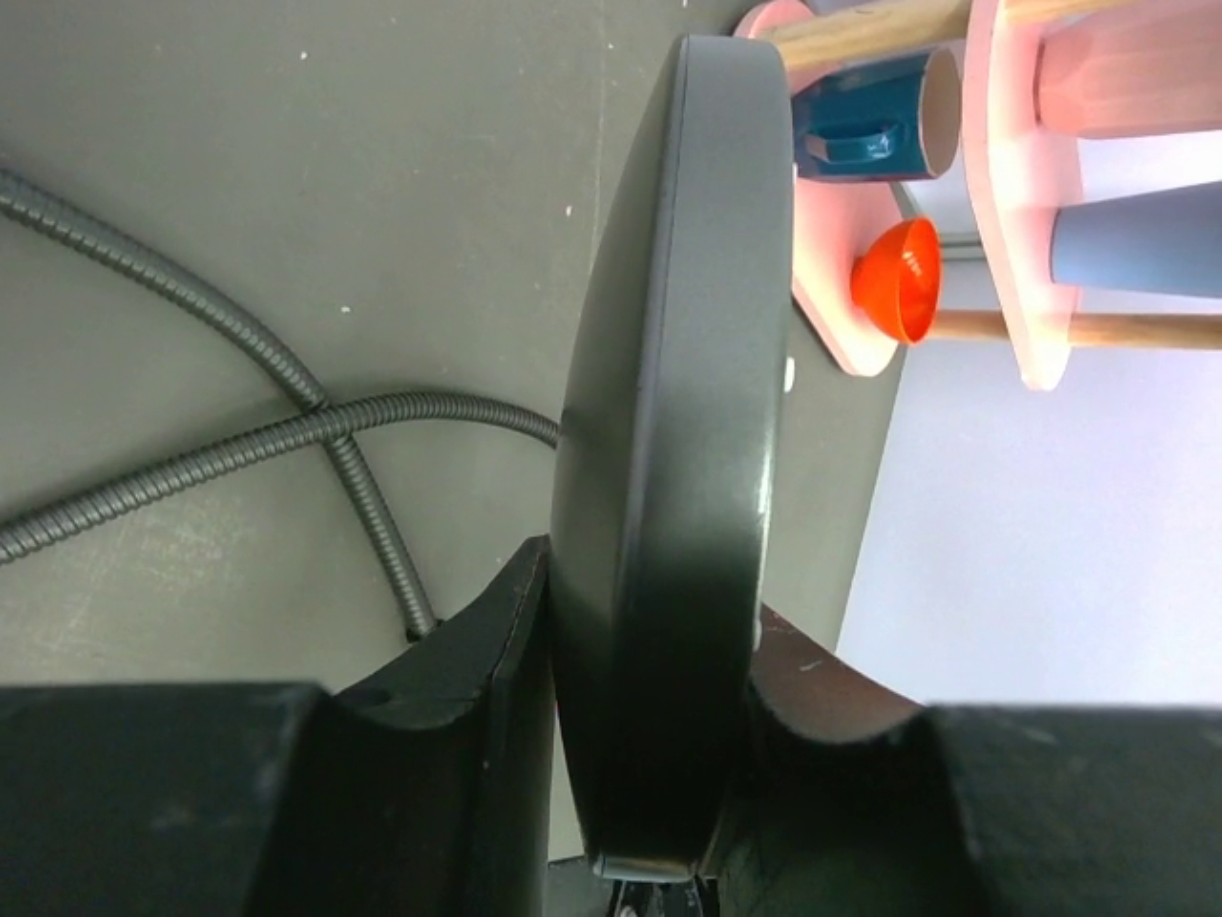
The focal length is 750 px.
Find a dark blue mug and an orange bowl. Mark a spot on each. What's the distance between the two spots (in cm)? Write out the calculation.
Dark blue mug: pixel (869, 115), depth ~ 49.3 cm
Orange bowl: pixel (898, 277), depth ~ 63.9 cm
Difference in the image plane ~ 10.3 cm
Depth difference = 63.9 - 49.3 = 14.6 cm
Straight-line distance = sqrt(difference in the image plane**2 + depth difference**2) = sqrt(10.3**2 + 14.6**2) = 17.9 cm
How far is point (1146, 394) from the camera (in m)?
0.79
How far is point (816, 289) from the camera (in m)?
0.65
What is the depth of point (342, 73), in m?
0.33
